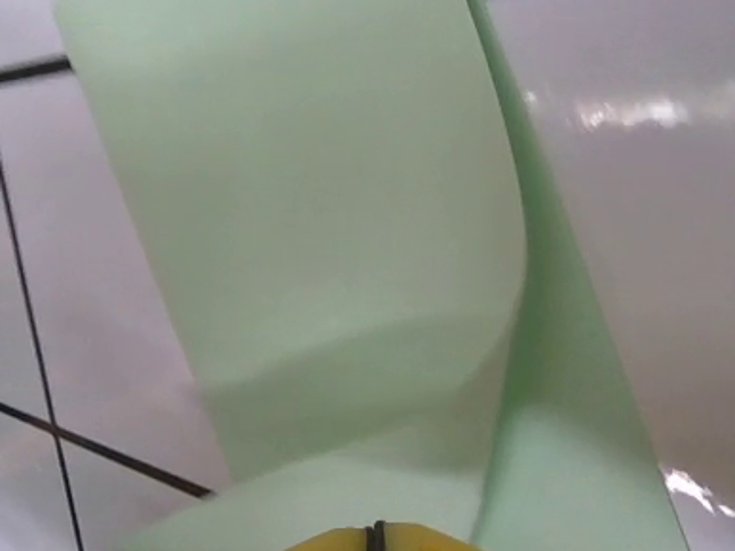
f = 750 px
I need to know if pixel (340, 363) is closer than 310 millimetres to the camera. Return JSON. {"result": true}
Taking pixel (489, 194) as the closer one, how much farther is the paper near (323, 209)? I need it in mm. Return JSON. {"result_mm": 21}
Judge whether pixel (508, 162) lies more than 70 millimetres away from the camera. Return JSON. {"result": true}
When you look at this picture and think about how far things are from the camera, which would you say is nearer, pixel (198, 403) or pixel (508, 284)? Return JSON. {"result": "pixel (508, 284)"}
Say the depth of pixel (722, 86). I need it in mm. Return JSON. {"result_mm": 85}
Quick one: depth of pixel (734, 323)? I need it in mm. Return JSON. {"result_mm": 90}
